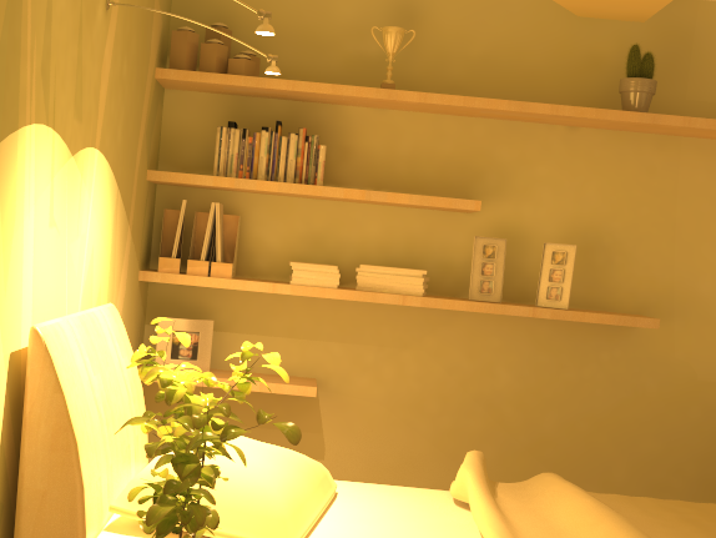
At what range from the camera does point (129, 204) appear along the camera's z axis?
13.1ft

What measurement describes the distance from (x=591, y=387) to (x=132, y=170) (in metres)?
2.15

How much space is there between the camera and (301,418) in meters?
4.72

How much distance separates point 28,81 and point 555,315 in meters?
2.58

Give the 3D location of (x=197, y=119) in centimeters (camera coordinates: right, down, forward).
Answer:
(-68, -63, 468)

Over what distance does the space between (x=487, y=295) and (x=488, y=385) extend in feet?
1.41

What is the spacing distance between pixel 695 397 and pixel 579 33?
1.62 meters

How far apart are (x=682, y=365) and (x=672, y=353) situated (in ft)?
0.21

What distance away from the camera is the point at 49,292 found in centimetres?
284

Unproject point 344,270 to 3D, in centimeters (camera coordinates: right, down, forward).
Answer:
(-6, 1, 471)

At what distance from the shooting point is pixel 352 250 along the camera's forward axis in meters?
4.71

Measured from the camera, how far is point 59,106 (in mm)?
2784

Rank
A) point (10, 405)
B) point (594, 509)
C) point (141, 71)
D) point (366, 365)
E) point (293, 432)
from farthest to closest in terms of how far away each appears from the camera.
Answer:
point (366, 365) > point (141, 71) > point (594, 509) > point (10, 405) > point (293, 432)

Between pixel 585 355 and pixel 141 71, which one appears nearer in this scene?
pixel 141 71

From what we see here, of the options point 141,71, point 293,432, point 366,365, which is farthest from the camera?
point 366,365

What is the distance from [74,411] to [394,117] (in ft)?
8.21

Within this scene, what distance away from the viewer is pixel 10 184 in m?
2.39

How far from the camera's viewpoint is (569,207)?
4755 mm

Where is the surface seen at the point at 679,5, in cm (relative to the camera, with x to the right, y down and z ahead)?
(133, -109, 476)

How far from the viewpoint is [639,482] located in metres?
4.79

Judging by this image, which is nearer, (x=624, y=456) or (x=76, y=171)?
(x=76, y=171)

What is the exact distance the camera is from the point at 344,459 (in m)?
4.73

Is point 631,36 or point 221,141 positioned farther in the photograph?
point 631,36
